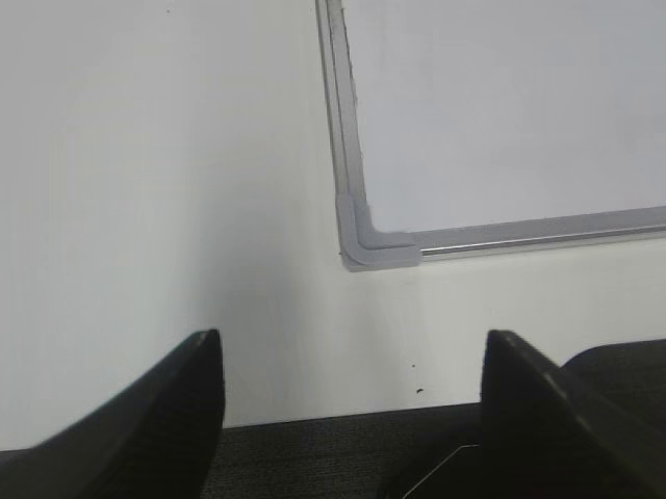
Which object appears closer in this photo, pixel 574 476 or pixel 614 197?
pixel 574 476

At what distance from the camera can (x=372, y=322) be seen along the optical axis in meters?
0.31

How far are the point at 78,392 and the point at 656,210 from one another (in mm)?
368

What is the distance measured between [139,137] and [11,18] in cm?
15.1

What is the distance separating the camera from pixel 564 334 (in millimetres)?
304

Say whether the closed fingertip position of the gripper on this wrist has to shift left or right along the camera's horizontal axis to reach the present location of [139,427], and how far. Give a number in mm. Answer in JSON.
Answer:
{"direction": "left", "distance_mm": 32}

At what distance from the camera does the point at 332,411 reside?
0.30m

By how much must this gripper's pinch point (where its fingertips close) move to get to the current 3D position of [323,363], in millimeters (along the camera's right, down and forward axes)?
(-8, 46, 184)

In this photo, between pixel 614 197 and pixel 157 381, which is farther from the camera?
pixel 614 197

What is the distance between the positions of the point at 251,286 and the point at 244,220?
0.144ft

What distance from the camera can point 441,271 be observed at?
318 millimetres

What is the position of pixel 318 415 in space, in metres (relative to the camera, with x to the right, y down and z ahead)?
(-0.008, 0.106, 0.296)

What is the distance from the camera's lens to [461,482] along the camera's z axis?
285mm

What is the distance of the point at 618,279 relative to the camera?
312mm

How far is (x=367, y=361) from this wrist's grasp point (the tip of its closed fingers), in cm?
19.0

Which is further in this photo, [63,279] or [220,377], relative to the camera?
[63,279]

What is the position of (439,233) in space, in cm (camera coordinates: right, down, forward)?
(6.7, 0.0, 32.1)

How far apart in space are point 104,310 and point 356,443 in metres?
0.17

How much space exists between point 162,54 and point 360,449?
0.985 ft

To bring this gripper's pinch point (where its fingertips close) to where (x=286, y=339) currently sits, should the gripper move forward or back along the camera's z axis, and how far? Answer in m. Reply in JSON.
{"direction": "forward", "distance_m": 0.190}

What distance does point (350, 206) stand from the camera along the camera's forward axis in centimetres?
32.9

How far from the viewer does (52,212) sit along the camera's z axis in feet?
1.12

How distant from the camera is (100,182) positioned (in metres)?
0.35

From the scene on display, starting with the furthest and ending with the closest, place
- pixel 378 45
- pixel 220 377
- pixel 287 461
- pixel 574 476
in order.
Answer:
pixel 378 45 → pixel 287 461 → pixel 220 377 → pixel 574 476

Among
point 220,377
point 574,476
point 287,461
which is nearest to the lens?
point 574,476

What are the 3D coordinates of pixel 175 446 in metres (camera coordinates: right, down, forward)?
(-0.028, 0.038, 0.091)

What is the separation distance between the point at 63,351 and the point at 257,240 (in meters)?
0.13
